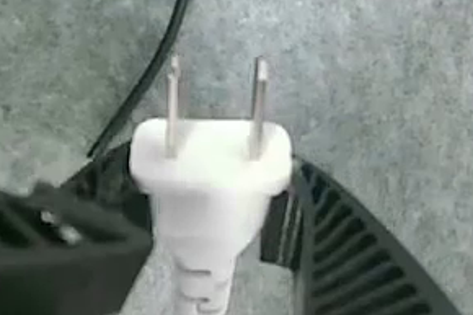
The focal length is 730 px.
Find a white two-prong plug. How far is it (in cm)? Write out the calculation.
Position in the image: (209, 175)
Opposite edges: (129, 163), (261, 228)
Size in the image = √((261 − 129)² + (228 − 163)²) = 147 px
Real size ≈ 2.3 cm
Distance from the camera = focal length × real size / size in the image = 730 × 2.3 / 147 = 11.4 cm
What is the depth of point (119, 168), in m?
0.12
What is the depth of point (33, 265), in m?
0.07
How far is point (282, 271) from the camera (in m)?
0.25
